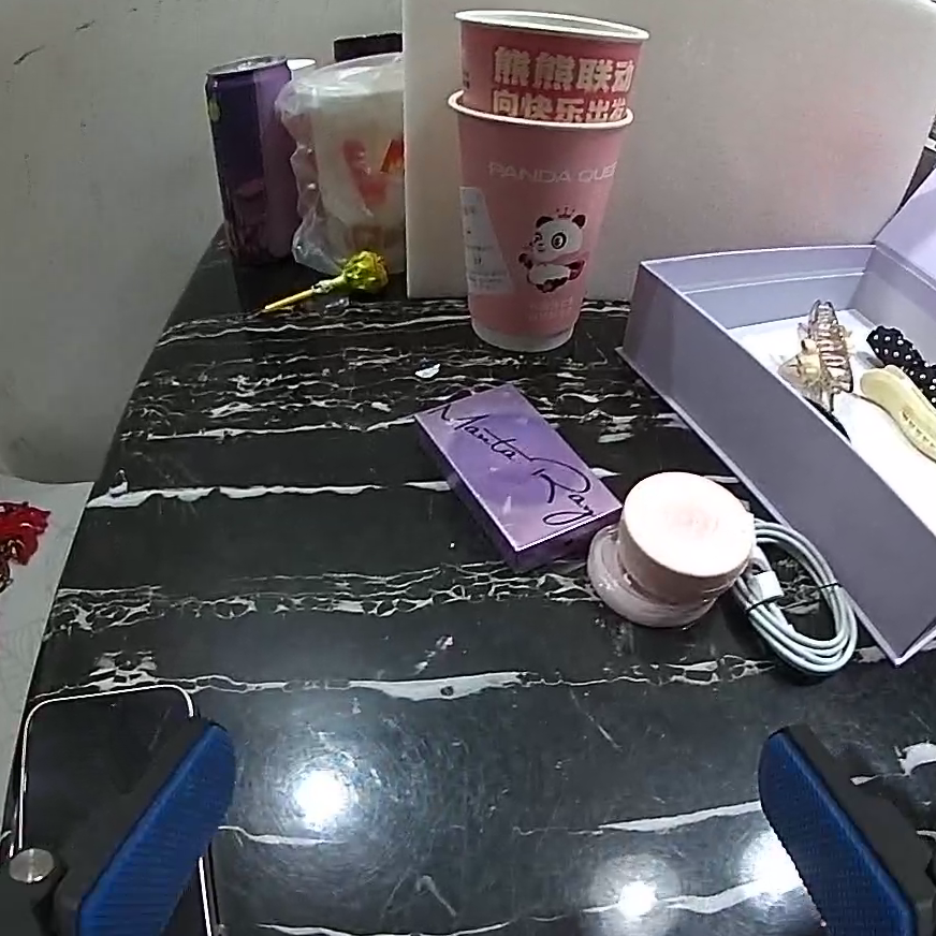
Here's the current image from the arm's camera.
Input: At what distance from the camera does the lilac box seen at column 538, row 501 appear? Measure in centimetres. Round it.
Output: About 26 centimetres
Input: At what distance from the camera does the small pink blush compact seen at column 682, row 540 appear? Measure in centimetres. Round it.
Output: About 23 centimetres
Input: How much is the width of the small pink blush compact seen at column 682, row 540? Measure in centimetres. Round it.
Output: About 5 centimetres
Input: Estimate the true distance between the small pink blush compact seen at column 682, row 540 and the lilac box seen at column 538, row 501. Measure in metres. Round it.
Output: About 0.06 metres
